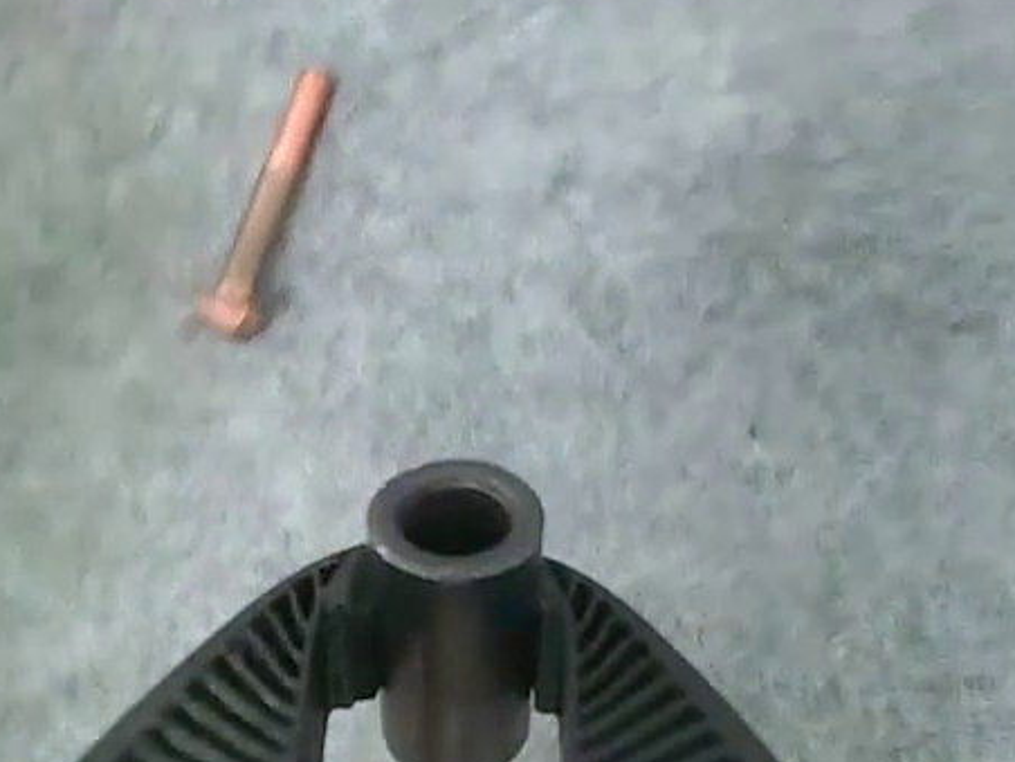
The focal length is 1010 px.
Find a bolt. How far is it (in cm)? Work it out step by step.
Position in the image: (266, 239)
Edges: (221, 333), (334, 81)
Span in the image = sqrt((334 - 221)^2 + (333 - 81)^2) = 276 px
Real span ≈ 7.5 cm
Distance = focal length * real span / span in the image = 1010 * 7.5 / 276 = 27.4 cm
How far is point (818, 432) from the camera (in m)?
0.26
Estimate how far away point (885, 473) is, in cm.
25.7
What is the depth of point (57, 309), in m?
0.28
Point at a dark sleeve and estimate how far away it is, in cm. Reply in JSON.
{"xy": [454, 688], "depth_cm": 11.9}
